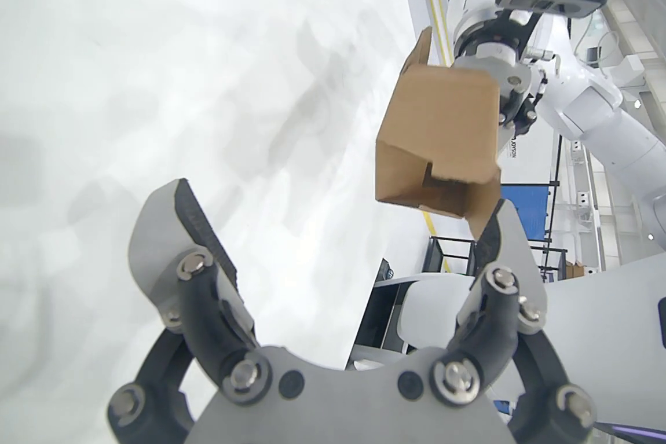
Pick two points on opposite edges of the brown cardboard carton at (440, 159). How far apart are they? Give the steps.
Actual size ≈ 12.2 cm
Opposite edges: (421, 209), (475, 70)
Size in the image = √((475 - 421)² + (209 - 70)²) = 149 px
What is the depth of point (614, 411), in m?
0.32
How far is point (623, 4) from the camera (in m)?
4.30
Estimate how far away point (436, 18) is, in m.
2.74
